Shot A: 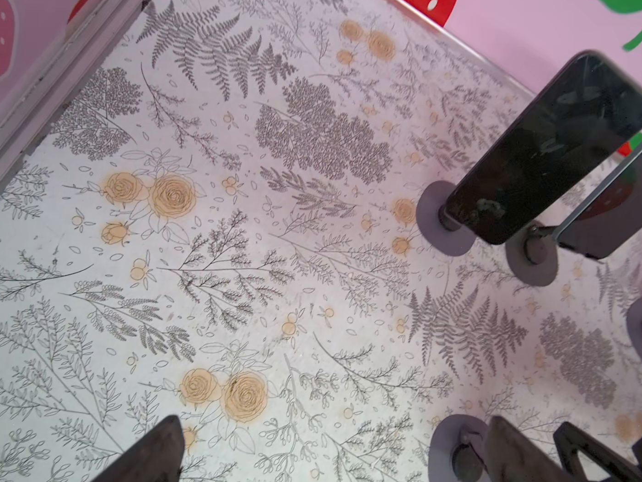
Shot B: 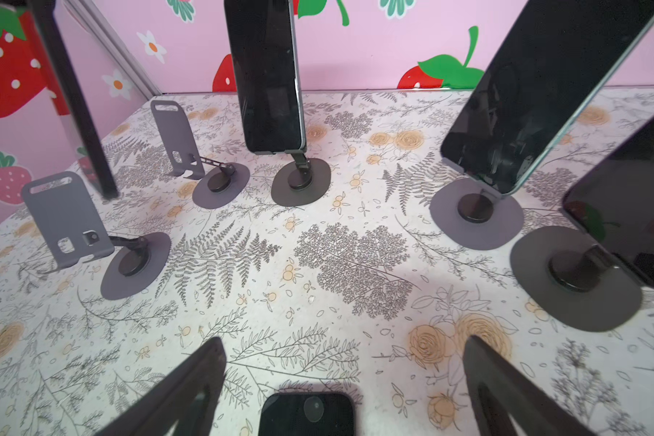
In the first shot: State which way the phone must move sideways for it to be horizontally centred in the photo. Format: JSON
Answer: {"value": "left"}
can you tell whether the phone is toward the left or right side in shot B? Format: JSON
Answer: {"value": "right"}
